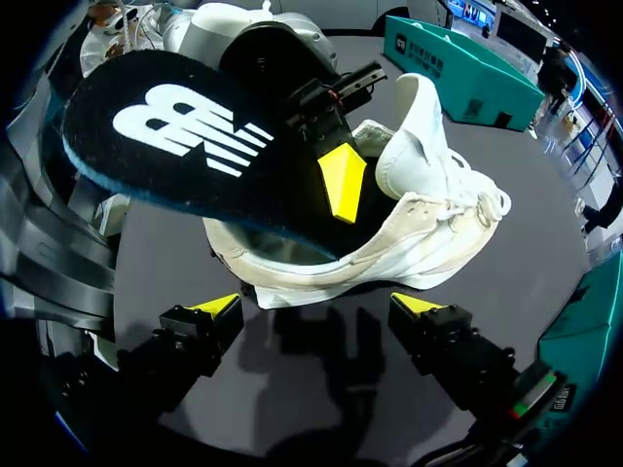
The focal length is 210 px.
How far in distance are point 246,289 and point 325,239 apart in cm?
13.5

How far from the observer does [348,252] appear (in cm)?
11.3

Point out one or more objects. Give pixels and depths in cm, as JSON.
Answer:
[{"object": "shoe", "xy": [429, 223], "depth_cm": 10.6}]

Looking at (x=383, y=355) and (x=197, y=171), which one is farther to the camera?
(x=383, y=355)

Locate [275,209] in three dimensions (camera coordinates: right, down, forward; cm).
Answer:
(-1.4, -0.5, 7.3)

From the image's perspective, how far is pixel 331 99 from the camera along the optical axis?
0.403 ft

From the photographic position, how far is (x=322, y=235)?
0.306 feet

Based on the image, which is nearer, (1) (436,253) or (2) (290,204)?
(2) (290,204)

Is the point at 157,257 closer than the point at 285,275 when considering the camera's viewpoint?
No

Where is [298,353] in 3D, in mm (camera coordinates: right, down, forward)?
(-16, 120, 163)

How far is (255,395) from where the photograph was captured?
143 millimetres

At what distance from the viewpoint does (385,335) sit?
164 mm

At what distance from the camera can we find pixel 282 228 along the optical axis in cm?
7.4

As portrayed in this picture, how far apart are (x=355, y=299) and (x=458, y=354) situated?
5.53 inches

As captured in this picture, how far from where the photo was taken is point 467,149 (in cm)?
25.6

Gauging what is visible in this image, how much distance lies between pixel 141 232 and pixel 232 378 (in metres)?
0.24

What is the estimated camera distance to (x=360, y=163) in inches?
4.39

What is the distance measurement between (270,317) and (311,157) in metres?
0.15
